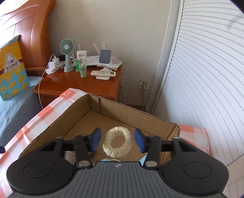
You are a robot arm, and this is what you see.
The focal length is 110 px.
Input: Is the fan at (x=68, y=56) less than 420 mm from the camera?
Output: No.
Input: Find the depth of the point at (x=99, y=21). I need it in millimeters. No need to be exact.
Output: 603 mm.
Input: Is the cream scrunchie at (x=117, y=144) at a shallower depth than the box at (x=94, y=109)?
Output: Yes.
Input: what's the real distance the box at (x=94, y=109) to the point at (x=192, y=123)
I need it in millimeters. No need to be exact.
Output: 394 mm.
Input: Give me the range from the camera to the wooden nightstand at (x=79, y=85). I need it in millimeters. No need to be exact.
Output: 542 mm.
